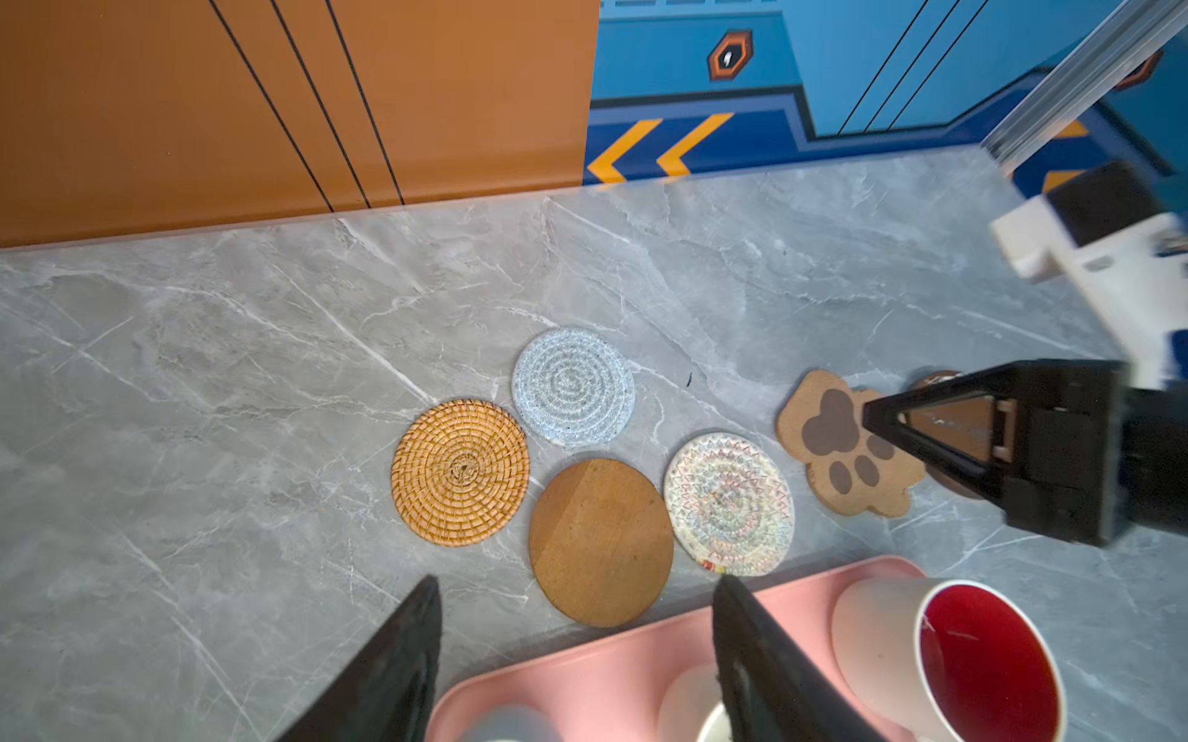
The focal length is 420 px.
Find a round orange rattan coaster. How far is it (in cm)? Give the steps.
Pixel: (460, 467)
Endpoints: (392, 473), (529, 473)
Size in pixels = 529 - 392 = 137 px
Physical size ≈ 10.5 cm
Distance from the camera = focal length × physical size / size in pixels = 420 × 10.5 / 137 = 32.2 cm
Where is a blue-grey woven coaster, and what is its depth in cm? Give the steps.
Pixel: (571, 379)
Endpoints: (512, 387), (634, 387)
Size in pixels = 634 - 512 = 122 px
Physical size ≈ 10.6 cm
Distance from the camera = focal length × physical size / size in pixels = 420 × 10.6 / 122 = 36.5 cm
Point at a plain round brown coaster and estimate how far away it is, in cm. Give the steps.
Pixel: (600, 537)
Endpoints: (533, 566), (670, 520)
Size in pixels = √((670 - 533)² + (566 - 520)²) = 145 px
Physical size ≈ 10.7 cm
Distance from the camera = focal length × physical size / size in pixels = 420 × 10.7 / 145 = 31.0 cm
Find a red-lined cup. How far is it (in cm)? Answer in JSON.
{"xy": [946, 660], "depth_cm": 28.6}
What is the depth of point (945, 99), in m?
0.505
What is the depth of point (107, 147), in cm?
34.5
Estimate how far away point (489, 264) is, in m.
0.413
